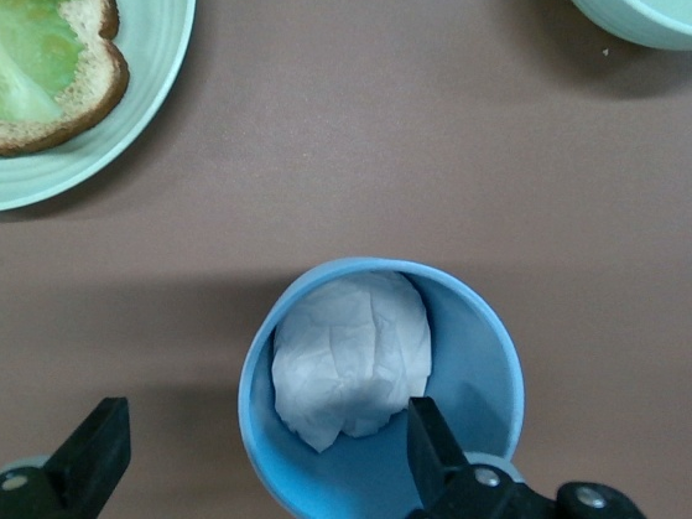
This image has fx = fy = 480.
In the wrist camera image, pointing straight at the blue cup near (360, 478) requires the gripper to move down.
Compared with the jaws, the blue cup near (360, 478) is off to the right.
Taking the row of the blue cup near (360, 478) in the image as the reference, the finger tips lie above it.
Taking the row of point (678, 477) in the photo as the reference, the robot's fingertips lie above it.
